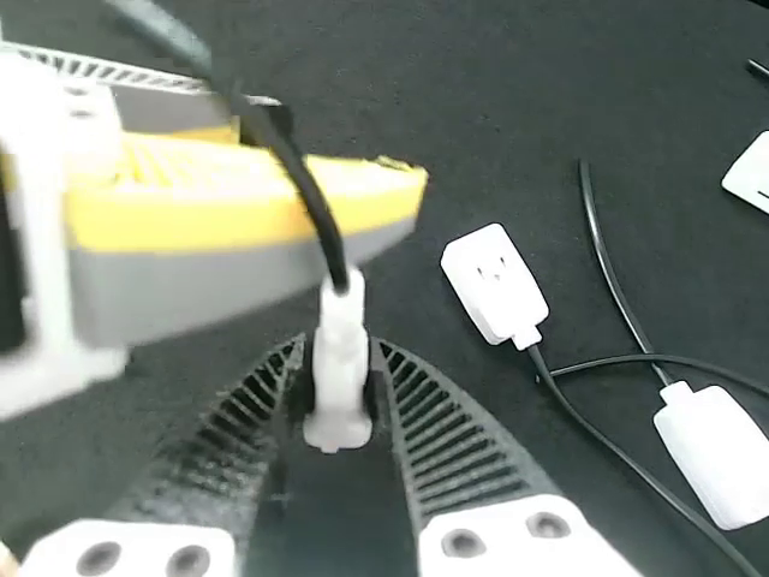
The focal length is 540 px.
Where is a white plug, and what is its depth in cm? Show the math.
Position in the image: (338, 361)
Edge pixels: (313, 360), (368, 360)
Span in pixels = 368 - 313 = 55 px
Real span ≈ 1.3 cm
Depth = focal length · real span / span in pixels = 540 · 1.3 / 55 = 12.8 cm
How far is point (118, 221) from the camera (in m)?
0.06
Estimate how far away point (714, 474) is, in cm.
19.8
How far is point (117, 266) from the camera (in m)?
0.06
